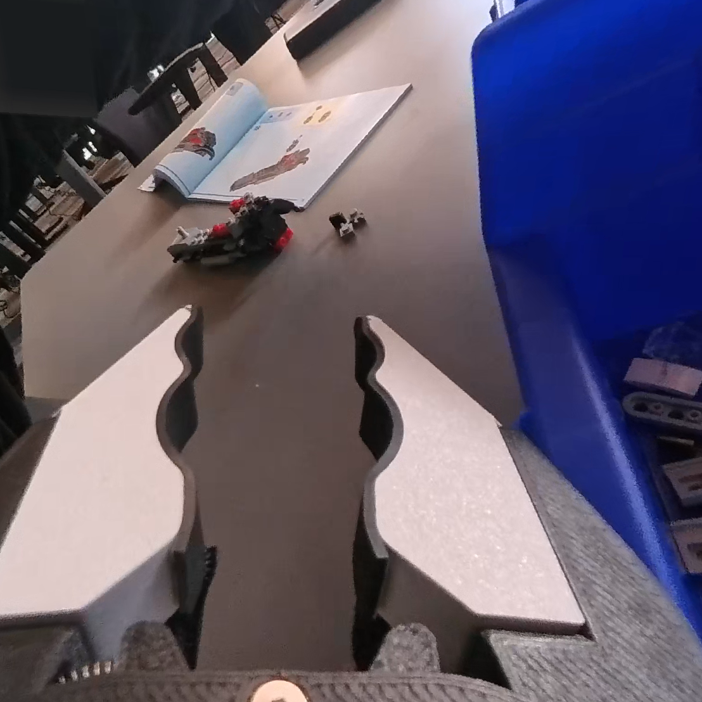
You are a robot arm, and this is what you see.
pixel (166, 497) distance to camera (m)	0.07
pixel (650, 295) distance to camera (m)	0.16
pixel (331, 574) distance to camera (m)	0.17
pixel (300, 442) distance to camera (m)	0.22
